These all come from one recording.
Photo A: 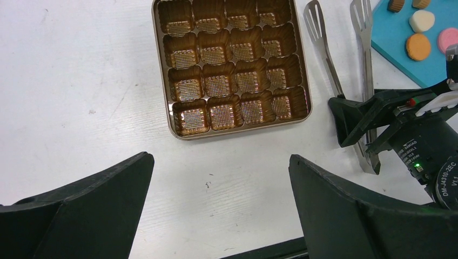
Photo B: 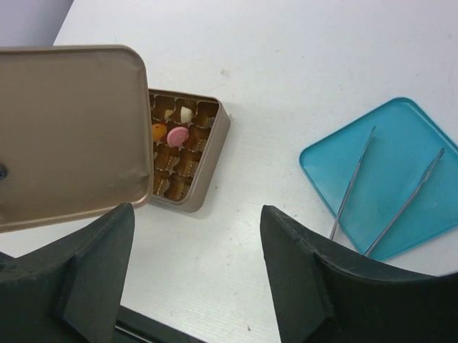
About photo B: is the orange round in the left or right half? Left.
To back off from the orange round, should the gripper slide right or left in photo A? Left.
